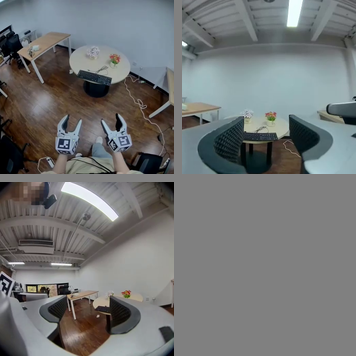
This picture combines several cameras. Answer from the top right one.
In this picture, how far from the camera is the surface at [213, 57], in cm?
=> 233.4 centimetres.
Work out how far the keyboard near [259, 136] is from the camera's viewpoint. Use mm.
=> 717 millimetres.
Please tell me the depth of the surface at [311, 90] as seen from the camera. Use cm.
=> 190.5 centimetres.
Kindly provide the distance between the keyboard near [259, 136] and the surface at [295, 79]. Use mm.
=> 1629 millimetres.
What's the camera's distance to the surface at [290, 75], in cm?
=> 199.3 centimetres.
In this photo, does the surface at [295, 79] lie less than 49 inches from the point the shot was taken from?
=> No.
